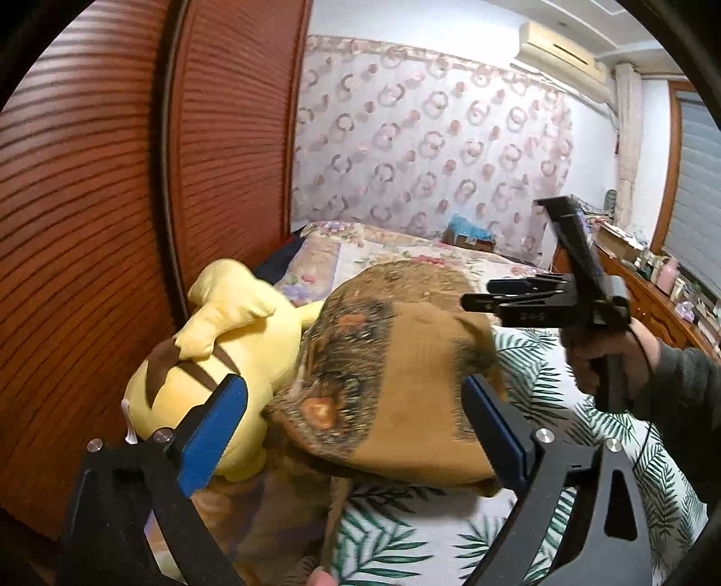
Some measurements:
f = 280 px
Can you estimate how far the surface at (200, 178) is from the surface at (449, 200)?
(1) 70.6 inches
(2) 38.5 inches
(1)
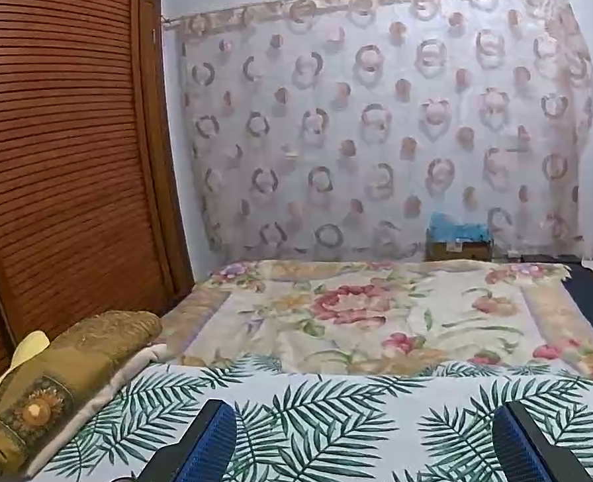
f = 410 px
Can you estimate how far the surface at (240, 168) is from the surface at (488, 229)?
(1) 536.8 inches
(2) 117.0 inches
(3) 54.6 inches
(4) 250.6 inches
(3)
